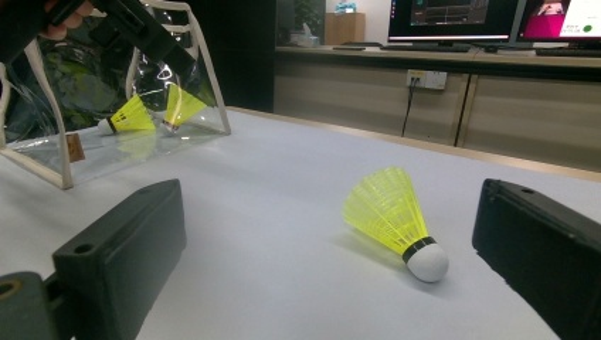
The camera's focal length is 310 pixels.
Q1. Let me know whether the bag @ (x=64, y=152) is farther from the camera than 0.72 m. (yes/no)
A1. no

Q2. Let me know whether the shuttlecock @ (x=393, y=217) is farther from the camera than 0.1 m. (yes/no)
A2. yes

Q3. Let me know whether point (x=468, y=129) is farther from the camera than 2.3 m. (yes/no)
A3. no

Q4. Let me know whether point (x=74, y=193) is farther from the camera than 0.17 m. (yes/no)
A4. yes

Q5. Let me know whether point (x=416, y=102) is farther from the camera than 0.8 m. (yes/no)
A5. yes

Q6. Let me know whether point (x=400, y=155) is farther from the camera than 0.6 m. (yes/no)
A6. no

